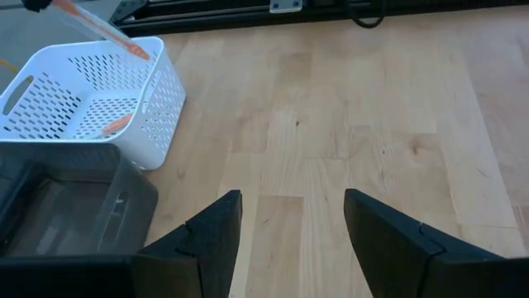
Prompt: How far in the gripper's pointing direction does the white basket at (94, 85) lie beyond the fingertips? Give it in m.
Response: 0.315 m

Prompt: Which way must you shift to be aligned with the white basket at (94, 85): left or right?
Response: left

